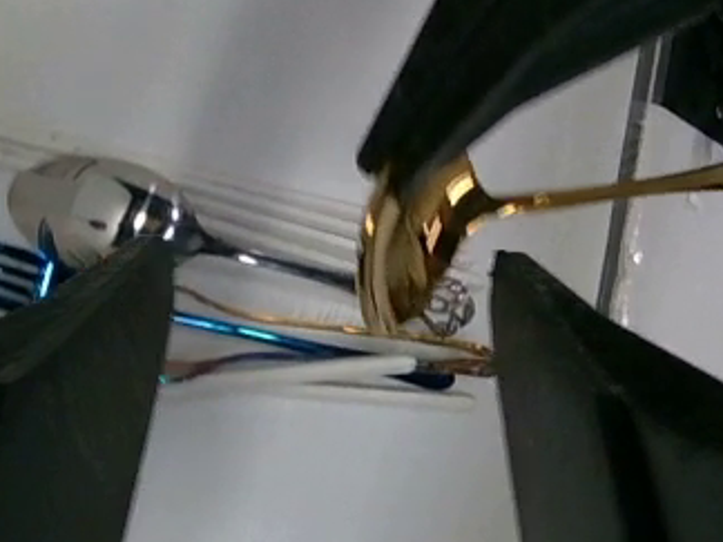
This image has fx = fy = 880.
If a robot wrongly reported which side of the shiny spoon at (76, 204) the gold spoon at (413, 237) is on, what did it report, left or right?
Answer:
left
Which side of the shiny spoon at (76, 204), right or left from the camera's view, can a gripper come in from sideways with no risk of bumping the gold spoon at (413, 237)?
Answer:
left
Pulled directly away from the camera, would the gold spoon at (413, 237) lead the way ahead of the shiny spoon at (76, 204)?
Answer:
no
